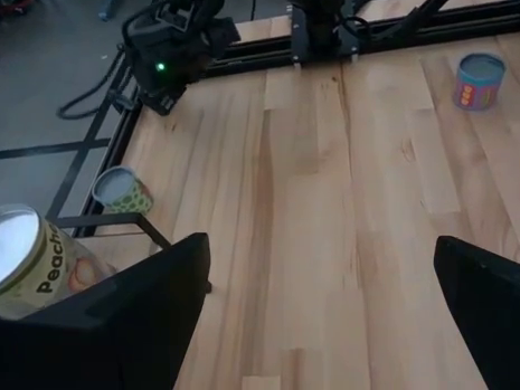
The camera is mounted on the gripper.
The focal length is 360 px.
My fingers vs the silver-topped can at (16, 265): how far apart, left to right? [mm] Tell me briefly.
Answer: 182 mm to the left, more or less.
how much further forward from the fingertips to the silver-topped can at (16, 265)
[mm] Tell me briefly.
Answer: Looks like 93 mm.
wrist camera vertical offset from the gripper's centerline to the silver-topped can at (16, 265)
[mm] Answer in a sentence.
Answer: It's 61 mm down.
